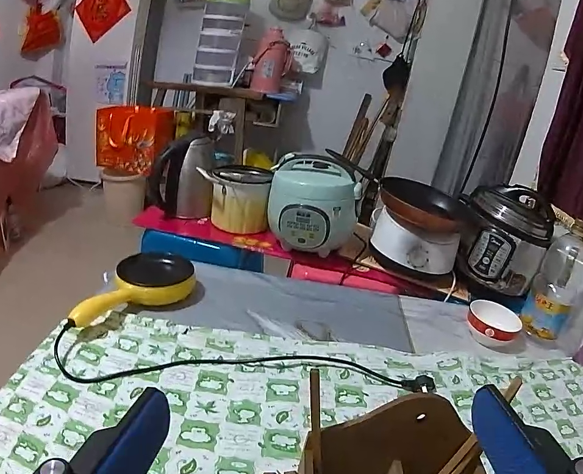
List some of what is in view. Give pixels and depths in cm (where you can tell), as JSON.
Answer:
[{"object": "yellow pan", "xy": [150, 285], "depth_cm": 60.4}, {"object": "black power cord", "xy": [247, 360]}, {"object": "green checked tablecloth", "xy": [211, 419], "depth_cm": 39.6}, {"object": "bottle", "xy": [555, 291], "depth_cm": 64.3}]

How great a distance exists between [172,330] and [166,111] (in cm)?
150.6

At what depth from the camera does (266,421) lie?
16.13 inches

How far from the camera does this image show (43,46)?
6.589 feet

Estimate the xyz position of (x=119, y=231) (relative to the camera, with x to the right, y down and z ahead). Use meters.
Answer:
(-0.893, -0.049, 1.807)

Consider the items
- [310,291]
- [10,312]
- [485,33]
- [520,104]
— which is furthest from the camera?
[520,104]

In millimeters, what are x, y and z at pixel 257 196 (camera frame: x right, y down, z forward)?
(-84, -100, 912)

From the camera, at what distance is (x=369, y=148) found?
2.273 m

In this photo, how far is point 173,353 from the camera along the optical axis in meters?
0.501

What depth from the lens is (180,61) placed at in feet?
7.265

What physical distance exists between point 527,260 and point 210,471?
2.789 feet

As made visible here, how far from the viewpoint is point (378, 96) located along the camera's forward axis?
2.203m

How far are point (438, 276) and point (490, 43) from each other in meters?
1.763

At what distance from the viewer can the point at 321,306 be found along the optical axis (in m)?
0.713

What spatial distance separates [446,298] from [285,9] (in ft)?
6.421

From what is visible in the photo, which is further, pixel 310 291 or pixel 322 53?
pixel 322 53

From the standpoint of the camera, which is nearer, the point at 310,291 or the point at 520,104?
the point at 310,291

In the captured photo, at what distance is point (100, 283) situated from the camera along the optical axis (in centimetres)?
138.2
